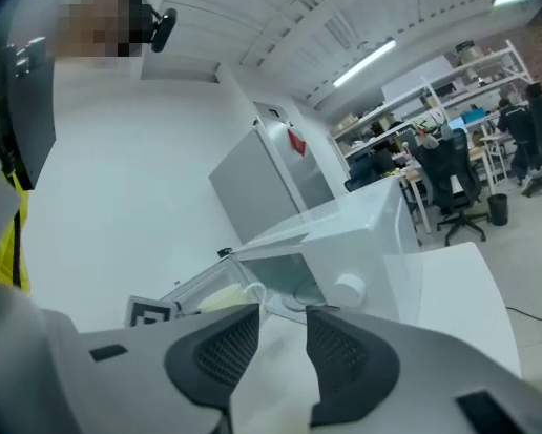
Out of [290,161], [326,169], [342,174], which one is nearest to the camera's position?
[290,161]

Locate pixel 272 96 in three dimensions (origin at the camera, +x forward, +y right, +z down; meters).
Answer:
(1.691, -0.001, -1.473)

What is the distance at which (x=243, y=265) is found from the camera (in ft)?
1.577

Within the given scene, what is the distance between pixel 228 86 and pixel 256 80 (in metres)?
0.399

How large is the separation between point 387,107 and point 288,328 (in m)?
3.305

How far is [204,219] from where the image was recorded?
3.417 feet

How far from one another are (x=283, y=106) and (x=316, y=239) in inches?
82.76

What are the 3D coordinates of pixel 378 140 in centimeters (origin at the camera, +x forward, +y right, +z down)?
(238.6, 192.9, -143.4)

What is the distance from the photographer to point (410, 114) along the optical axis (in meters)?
2.594

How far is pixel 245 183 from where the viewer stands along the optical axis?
2.869ft

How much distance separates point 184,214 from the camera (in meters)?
0.972

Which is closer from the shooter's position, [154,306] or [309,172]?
[154,306]

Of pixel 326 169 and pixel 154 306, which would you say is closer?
pixel 154 306

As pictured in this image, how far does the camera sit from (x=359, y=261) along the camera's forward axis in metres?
0.147

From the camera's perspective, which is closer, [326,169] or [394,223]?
[394,223]

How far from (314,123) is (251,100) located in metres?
1.806

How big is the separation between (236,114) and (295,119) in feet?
2.482

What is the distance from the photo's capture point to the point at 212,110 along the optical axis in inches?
53.97

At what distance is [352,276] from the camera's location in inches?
6.15

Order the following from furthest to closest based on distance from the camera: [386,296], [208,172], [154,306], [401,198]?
[208,172] → [401,198] → [154,306] → [386,296]

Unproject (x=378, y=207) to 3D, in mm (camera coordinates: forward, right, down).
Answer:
(167, 129, -13)

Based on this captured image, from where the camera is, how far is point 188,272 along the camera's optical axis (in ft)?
2.868

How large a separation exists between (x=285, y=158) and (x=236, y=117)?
1.203 meters
